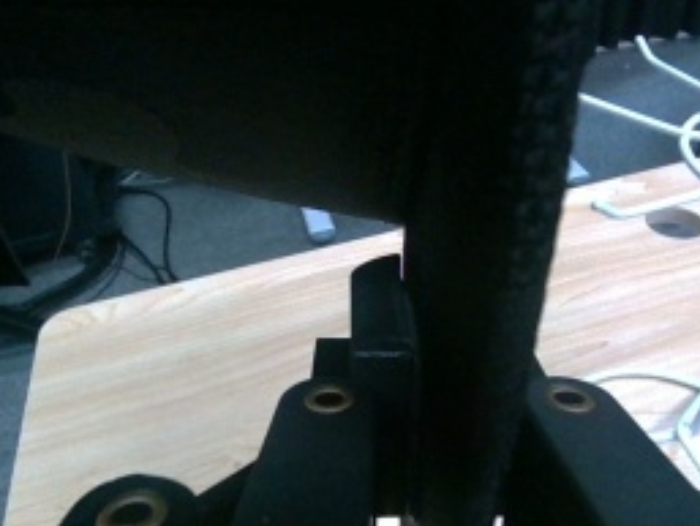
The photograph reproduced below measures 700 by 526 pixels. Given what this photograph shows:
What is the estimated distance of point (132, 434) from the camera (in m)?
0.389

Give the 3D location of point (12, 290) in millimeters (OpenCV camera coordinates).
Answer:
(-815, 67, 1433)

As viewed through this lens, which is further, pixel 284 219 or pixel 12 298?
pixel 284 219

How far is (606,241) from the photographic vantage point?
1.661 feet

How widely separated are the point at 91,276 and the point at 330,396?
1526mm

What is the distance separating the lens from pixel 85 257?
5.041 ft

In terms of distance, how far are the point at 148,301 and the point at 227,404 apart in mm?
144

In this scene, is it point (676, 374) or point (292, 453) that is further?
point (676, 374)

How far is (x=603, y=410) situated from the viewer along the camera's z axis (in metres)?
0.073

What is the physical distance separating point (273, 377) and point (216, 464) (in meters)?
0.075

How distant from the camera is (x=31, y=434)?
1.304 feet

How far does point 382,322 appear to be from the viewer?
0.283 feet

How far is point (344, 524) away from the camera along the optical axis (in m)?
0.055

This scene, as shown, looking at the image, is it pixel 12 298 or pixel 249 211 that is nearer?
pixel 12 298

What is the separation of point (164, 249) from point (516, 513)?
5.203 ft

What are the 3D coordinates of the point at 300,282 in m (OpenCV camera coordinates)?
(-0.041, 0.017, 0.500)

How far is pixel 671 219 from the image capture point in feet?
1.708
